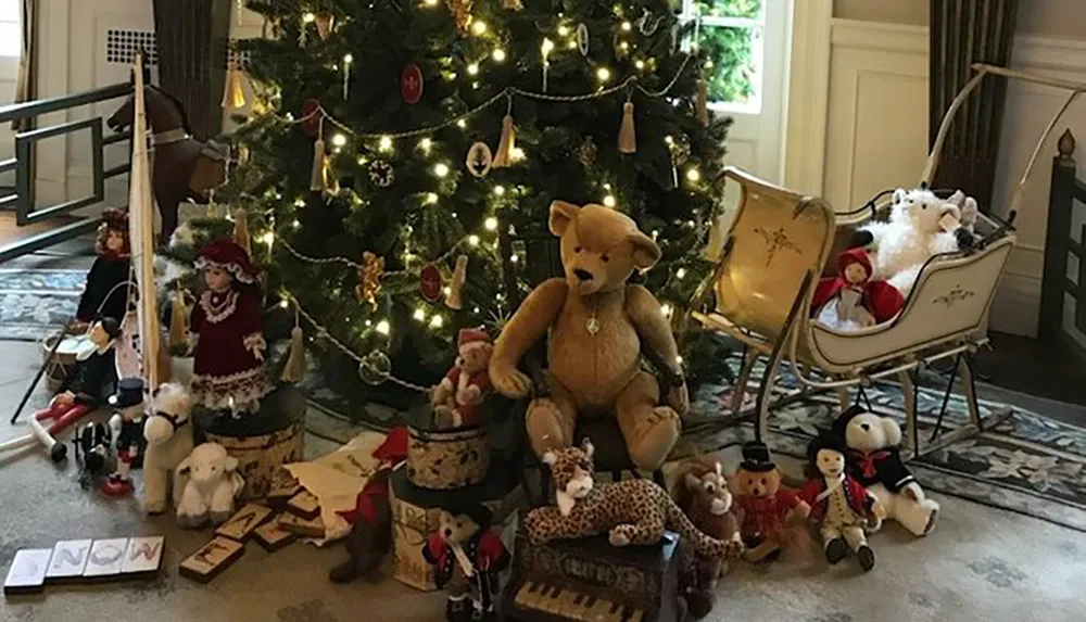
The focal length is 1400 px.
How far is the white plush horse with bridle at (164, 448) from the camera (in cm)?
313.1
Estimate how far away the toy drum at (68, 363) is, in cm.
374.0
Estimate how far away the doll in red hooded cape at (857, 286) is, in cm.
348.6
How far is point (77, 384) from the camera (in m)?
3.67
